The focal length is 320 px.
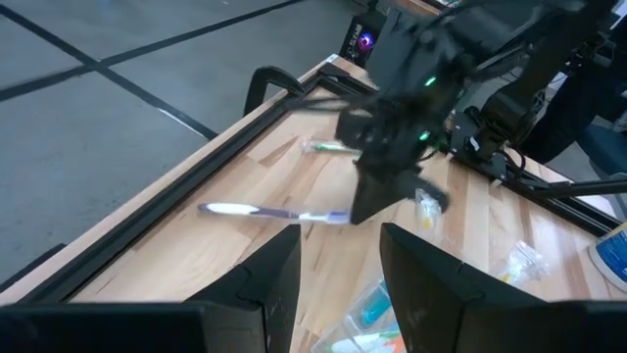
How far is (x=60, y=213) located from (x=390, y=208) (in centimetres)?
125.6

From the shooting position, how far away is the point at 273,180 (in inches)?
17.90

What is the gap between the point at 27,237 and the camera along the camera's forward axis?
1068 millimetres

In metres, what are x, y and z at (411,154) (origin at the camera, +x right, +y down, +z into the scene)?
(0.105, -0.028, 0.346)

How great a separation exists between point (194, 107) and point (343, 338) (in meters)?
1.753

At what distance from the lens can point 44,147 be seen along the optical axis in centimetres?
133.1

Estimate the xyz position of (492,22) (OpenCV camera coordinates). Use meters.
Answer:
(0.170, -0.152, 0.302)

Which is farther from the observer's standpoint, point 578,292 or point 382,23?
point 382,23

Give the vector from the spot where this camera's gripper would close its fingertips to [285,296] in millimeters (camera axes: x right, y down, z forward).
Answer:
(-17, 9, -34)

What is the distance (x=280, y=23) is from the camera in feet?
10.079

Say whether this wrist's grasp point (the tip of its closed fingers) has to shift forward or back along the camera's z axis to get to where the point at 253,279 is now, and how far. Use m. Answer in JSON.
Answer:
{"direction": "back", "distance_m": 0.043}

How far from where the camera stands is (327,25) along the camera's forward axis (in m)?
3.411

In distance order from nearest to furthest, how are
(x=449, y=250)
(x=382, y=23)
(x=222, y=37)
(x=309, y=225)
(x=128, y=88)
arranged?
(x=309, y=225), (x=449, y=250), (x=128, y=88), (x=382, y=23), (x=222, y=37)

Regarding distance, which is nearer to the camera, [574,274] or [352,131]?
[352,131]

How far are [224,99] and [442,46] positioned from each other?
185.1 cm

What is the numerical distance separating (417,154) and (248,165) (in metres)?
0.237

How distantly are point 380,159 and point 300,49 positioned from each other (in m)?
2.701

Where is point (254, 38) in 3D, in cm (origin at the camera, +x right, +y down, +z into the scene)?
(-51.7, -118.7, 266.1)

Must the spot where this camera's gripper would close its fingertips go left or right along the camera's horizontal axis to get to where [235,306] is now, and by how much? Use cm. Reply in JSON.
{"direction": "left", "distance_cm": 2.4}

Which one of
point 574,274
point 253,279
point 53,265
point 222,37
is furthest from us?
point 222,37

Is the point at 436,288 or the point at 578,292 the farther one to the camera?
the point at 578,292

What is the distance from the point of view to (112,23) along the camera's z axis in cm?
214.7

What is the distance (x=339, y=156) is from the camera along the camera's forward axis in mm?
541

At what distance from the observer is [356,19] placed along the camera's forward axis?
2388 millimetres

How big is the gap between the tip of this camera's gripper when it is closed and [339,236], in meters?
0.318

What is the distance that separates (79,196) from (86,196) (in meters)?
0.022

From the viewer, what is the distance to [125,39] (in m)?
2.064
